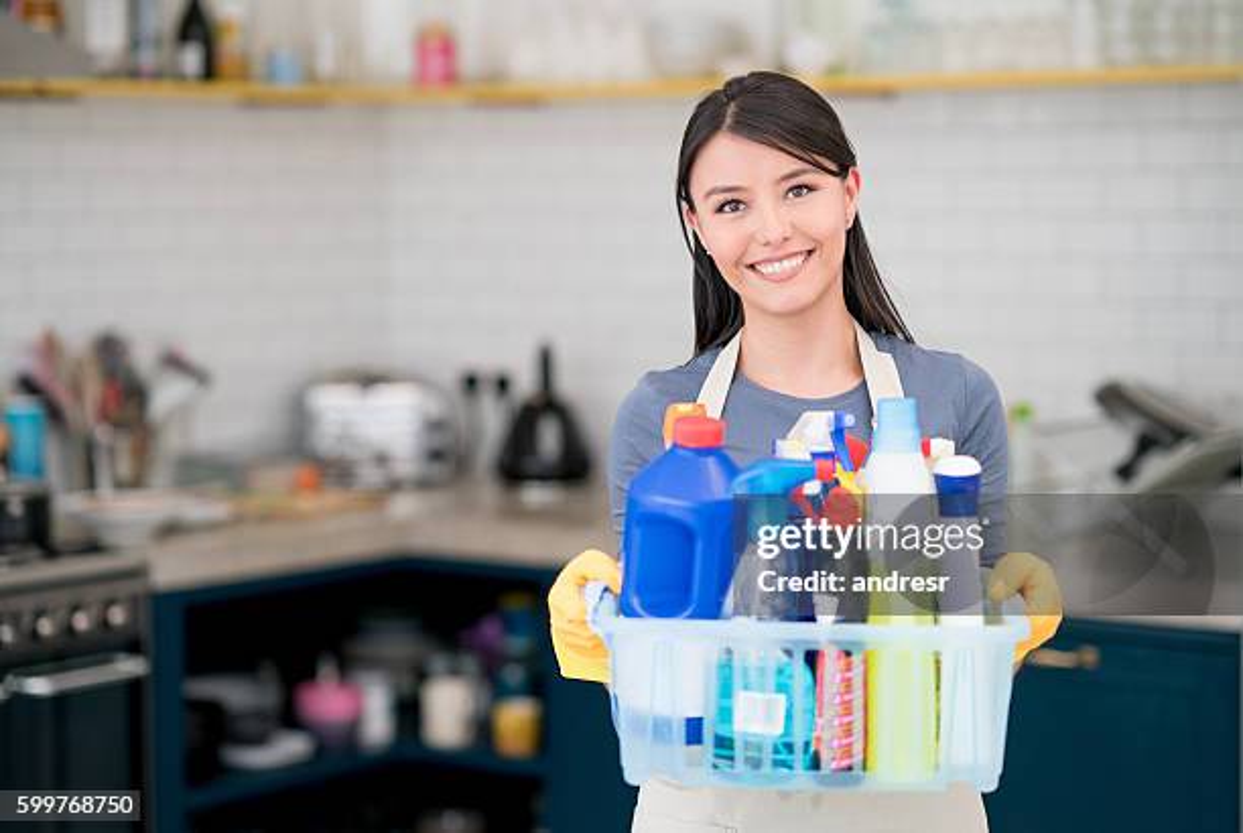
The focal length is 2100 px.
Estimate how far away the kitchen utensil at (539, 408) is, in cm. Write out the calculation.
Edge pixels: (544, 344), (544, 483)
True span: about 36.0 cm
Apparent span = 483 - 344 = 139 px
Distance = focal length * true span / apparent span = 2100 * 36.0 / 139 = 543.9 cm
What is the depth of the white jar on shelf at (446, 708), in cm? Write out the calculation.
Edge pixels: (447, 654), (447, 751)
True span: about 23.6 cm
Apparent span = 751 - 654 = 97 px
Distance = focal length * true span / apparent span = 2100 * 23.6 / 97 = 510.9 cm
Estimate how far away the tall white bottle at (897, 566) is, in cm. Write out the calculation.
Edge pixels: (899, 397), (902, 781)
True span: about 36.0 cm
Apparent span = sqrt((902 - 899)^2 + (781 - 397)^2) = 384 px
Distance = focal length * true span / apparent span = 2100 * 36.0 / 384 = 196.9 cm
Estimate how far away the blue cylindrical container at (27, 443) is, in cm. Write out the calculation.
Edge pixels: (25, 395), (25, 481)
True span: about 19.4 cm
Apparent span = 481 - 395 = 86 px
Distance = focal length * true span / apparent span = 2100 * 19.4 / 86 = 473.7 cm
